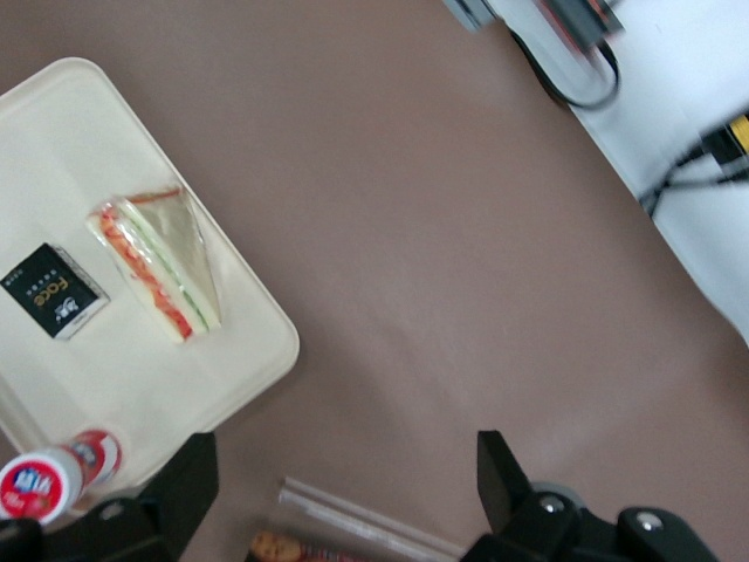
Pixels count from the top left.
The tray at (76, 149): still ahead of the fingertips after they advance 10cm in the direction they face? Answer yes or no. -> yes
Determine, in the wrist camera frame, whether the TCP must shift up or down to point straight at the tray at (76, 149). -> I'd say up.
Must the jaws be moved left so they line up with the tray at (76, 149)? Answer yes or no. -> yes
